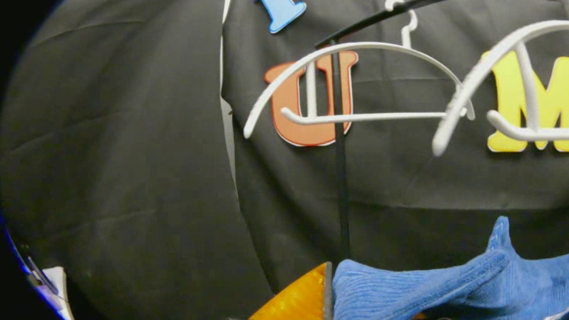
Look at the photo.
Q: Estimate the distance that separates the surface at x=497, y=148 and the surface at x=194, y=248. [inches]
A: Approximately 37.7 in.
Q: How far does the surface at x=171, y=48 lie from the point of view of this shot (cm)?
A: Approximately 63.2 cm.
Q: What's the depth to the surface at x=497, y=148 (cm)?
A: Approximately 35.0 cm.
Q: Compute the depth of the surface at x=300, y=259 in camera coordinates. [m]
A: Approximately 0.751 m.
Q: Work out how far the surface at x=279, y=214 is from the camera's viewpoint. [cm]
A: Approximately 76.8 cm.
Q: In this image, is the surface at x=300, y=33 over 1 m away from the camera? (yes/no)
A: No.
